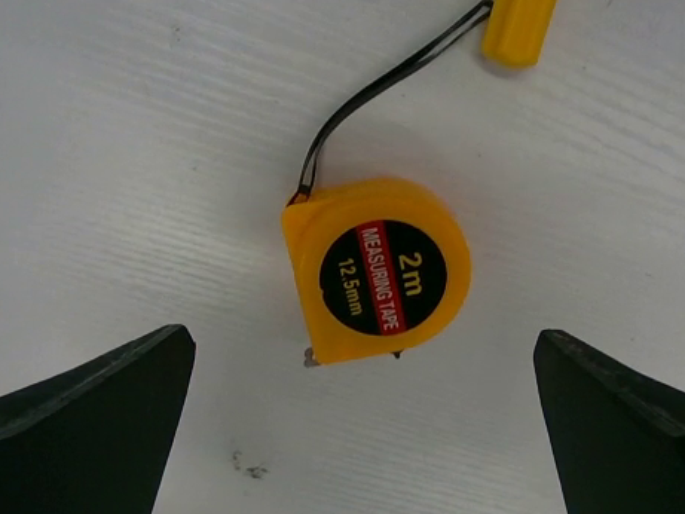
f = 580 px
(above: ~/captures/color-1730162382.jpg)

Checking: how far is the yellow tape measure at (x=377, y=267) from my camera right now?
~7.0 inches

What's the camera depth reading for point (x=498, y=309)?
~8.1 inches

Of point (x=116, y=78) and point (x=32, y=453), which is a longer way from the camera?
point (x=116, y=78)

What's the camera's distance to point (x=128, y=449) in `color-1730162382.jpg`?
~4.6 inches

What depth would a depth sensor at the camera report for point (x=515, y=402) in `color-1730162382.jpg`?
~8.7 inches

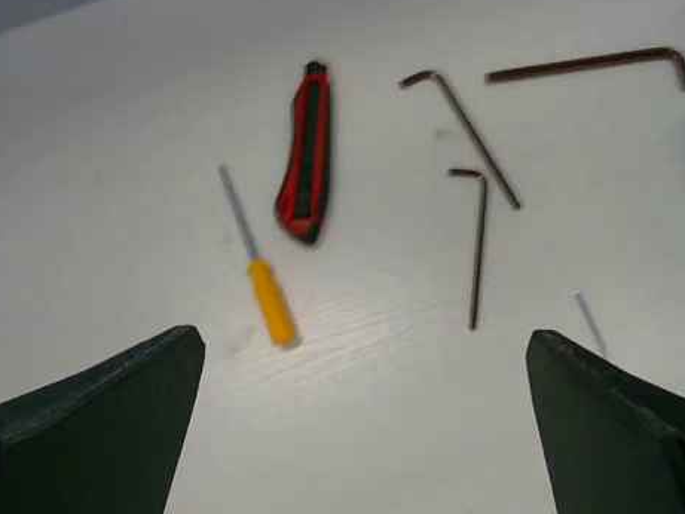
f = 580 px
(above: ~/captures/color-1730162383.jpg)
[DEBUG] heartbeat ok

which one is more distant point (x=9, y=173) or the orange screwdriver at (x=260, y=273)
point (x=9, y=173)

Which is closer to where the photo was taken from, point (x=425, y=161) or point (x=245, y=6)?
point (x=425, y=161)

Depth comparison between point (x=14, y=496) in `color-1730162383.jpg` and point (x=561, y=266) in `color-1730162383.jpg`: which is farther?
point (x=561, y=266) in `color-1730162383.jpg`

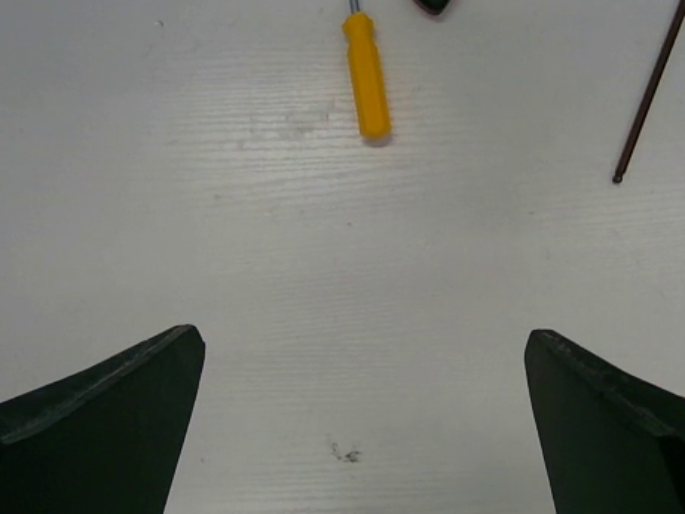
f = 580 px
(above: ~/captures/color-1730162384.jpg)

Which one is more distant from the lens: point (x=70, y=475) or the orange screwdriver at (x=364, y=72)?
the orange screwdriver at (x=364, y=72)

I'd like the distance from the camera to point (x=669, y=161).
~12.3 inches

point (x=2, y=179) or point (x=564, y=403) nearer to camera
point (x=564, y=403)

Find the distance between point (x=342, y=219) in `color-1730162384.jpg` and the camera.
~12.9 inches

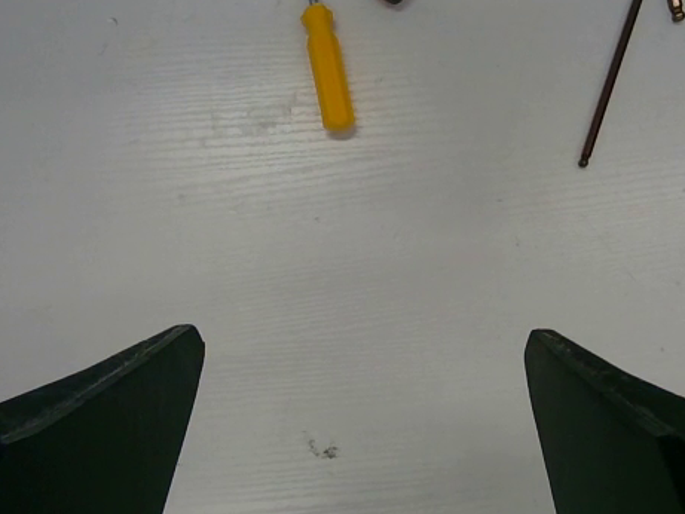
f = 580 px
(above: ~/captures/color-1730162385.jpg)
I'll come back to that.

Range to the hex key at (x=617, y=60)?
~12.4 inches

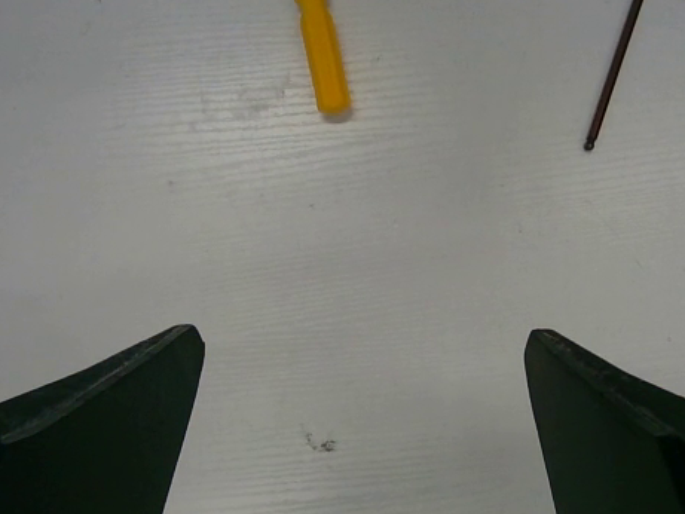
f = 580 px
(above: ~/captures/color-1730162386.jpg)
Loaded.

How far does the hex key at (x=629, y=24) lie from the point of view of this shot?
~11.9 inches

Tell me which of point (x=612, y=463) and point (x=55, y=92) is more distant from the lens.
point (x=55, y=92)

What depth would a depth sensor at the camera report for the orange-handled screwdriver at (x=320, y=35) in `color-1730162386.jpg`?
~11.8 inches

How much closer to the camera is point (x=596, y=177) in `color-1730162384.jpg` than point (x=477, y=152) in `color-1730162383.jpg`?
5.5 inches

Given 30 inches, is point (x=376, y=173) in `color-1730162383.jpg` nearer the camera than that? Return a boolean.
true

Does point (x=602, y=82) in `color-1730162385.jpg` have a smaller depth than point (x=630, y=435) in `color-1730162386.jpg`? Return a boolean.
false

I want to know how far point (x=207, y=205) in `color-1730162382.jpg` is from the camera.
~7.6 inches

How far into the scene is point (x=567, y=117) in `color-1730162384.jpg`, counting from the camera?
~12.6 inches

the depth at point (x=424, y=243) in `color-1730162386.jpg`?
~12.2 inches

